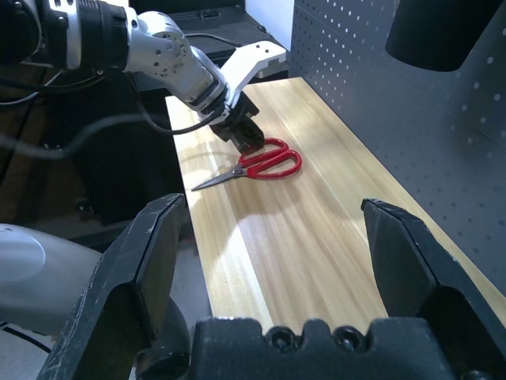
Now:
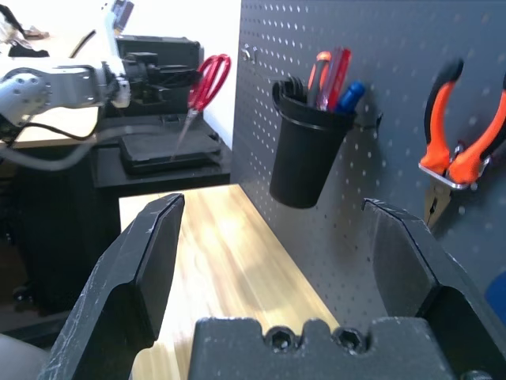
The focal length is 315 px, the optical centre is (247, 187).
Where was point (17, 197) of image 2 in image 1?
[59, 104]
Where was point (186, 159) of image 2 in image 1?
hidden
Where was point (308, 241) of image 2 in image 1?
[409, 134]
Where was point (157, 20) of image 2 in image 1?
out of view
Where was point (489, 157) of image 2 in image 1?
out of view
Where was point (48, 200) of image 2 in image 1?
[91, 107]
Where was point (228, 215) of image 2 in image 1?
[294, 112]
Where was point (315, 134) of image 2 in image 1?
out of view
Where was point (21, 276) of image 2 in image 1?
[80, 189]
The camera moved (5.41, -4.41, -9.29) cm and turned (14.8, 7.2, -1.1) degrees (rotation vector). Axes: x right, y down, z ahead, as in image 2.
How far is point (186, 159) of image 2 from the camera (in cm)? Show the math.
In image 1: hidden, so can't triangulate
Estimated depth ≈ 107.4 cm
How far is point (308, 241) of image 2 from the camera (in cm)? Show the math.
In image 1: (409, 134)
Lens distortion: small
Without the rotation = (409, 134) rotated by (-14.8, -7.2, 1.1) degrees = (361, 219)
Parallax in x = 361 − 308 = 53 px
Pixels from centre = 361 − 247 = 114 px
Depth = (focal length × move right − pixels from centre × move ahead) ÷ parallax = (315 × 5.41 − 114 × (-9.29)) ÷ 53 = (1704.15 − (-1059.06)) ÷ 53 = 2763.21 ÷ 53 = 52.1 cm
